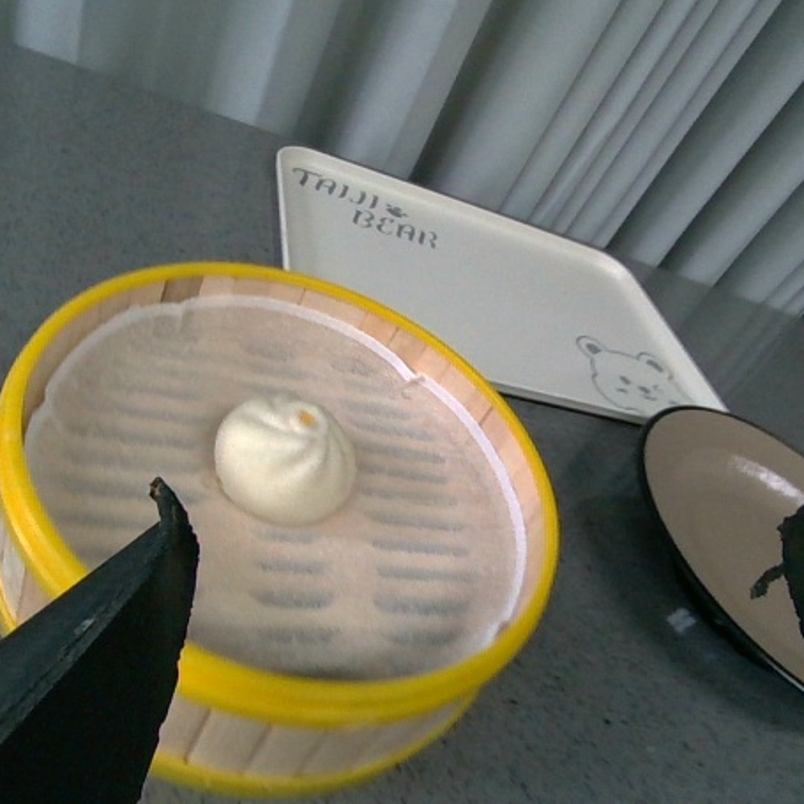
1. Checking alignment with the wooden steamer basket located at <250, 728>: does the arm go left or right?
left
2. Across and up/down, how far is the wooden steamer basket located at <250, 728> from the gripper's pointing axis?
2.2 inches to the left, 4.2 inches down
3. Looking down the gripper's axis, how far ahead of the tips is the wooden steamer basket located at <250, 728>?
1.6 inches
